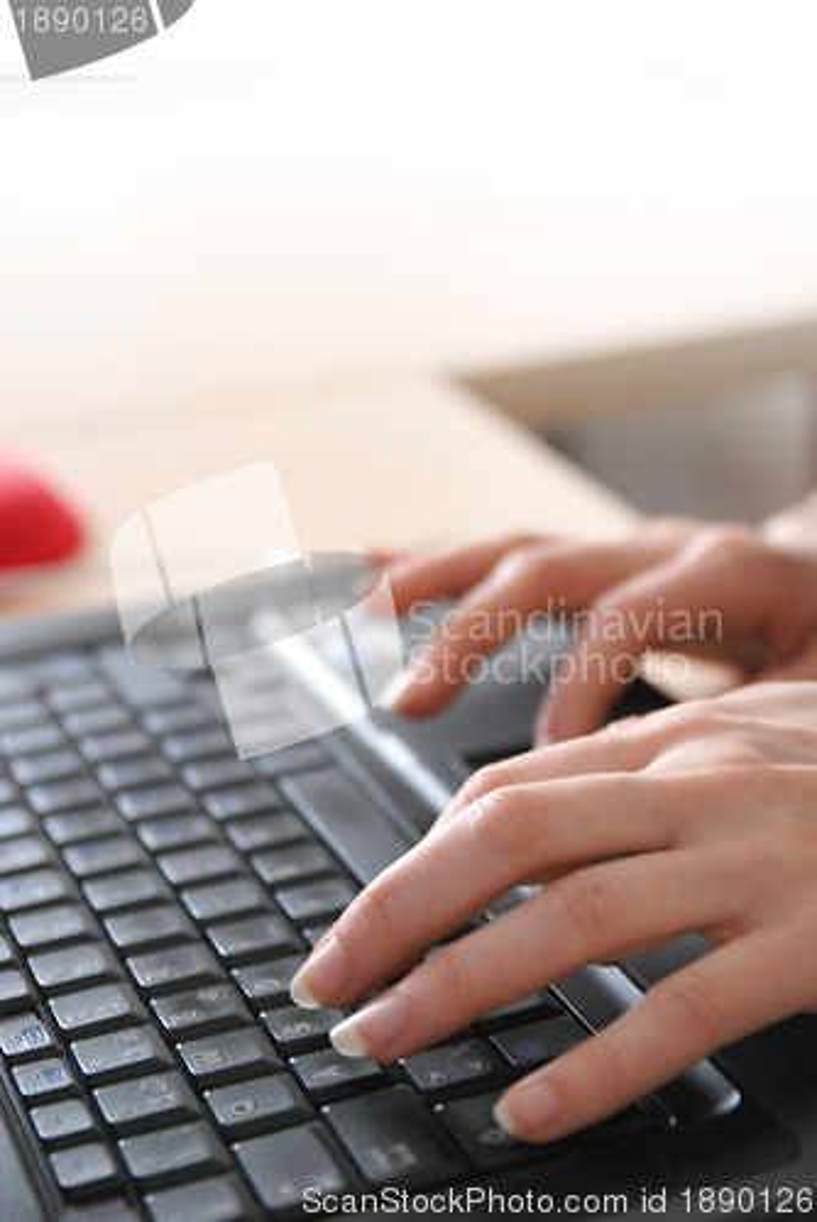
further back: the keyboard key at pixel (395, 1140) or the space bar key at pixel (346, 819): The space bar key.
